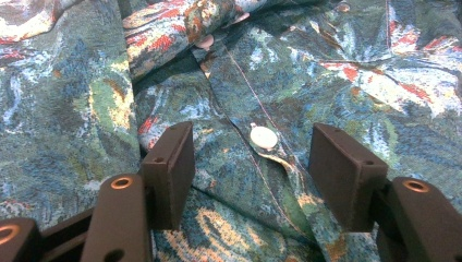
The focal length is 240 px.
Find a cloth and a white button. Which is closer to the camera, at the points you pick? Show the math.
Cloth: pixel (349, 64), depth ~ 14.7 cm
White button: pixel (264, 137), depth ~ 10.1 cm
Depths: 10.1 < 14.7
Closer: white button
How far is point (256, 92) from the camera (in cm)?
12.5
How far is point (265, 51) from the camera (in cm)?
14.5
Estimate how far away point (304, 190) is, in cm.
9.1
